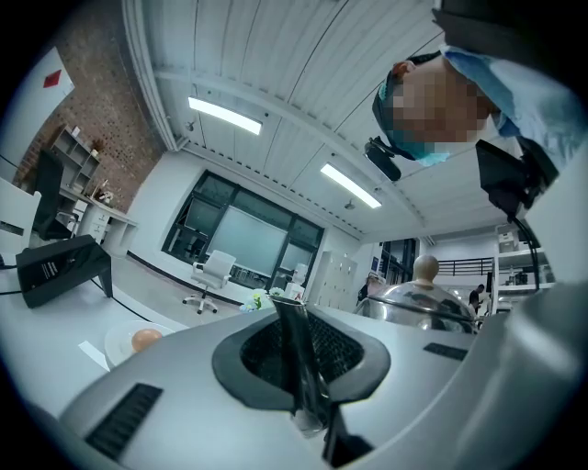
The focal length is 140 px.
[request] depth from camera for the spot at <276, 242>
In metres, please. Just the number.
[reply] 3.449
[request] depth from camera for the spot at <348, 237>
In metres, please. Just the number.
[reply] 4.025
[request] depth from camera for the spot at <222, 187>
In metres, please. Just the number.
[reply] 3.160
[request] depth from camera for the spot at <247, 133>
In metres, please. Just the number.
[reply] 2.023
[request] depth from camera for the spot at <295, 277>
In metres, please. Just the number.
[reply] 2.855
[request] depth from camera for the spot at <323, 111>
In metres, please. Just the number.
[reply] 1.360
